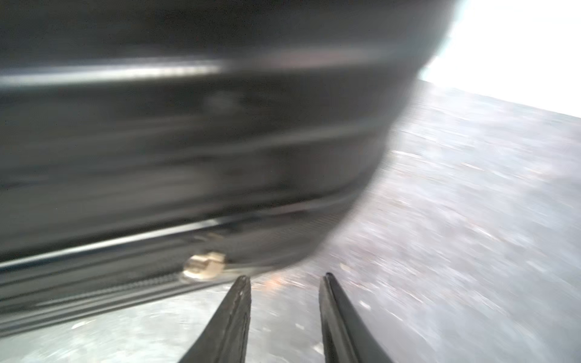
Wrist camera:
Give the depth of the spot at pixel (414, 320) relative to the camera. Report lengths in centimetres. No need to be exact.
17 centimetres.
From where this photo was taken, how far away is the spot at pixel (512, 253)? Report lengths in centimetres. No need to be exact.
20 centimetres.
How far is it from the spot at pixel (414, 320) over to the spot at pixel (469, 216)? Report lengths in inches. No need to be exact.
5 inches.
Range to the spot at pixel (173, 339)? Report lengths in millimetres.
151 millimetres.
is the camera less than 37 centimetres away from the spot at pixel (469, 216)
Yes.
